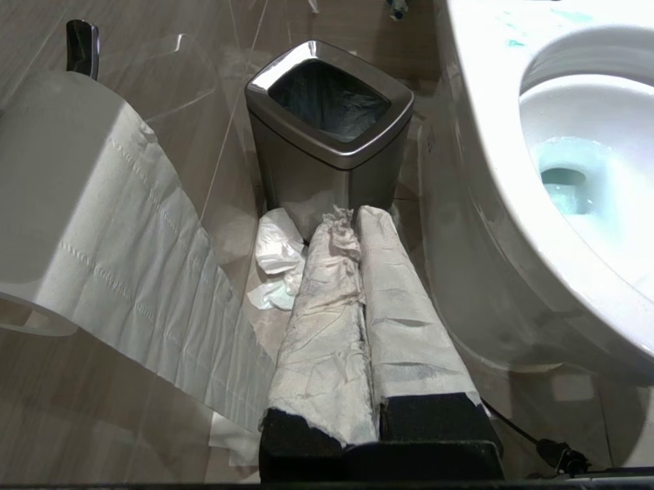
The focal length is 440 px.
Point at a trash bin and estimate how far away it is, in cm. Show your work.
Pixel: (328, 106)
Edge pixels: (318, 41), (352, 207)
Span in pixels = √((352 − 318)² + (207 − 41)²) = 169 px
True span ≈ 28.6 cm
Depth = focal length × true span / span in pixels = 440 × 28.6 / 169 = 74.5 cm
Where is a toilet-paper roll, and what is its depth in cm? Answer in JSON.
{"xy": [68, 235], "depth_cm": 17.9}
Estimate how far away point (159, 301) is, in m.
0.250
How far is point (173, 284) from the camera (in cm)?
26.8
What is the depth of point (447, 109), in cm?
54.5
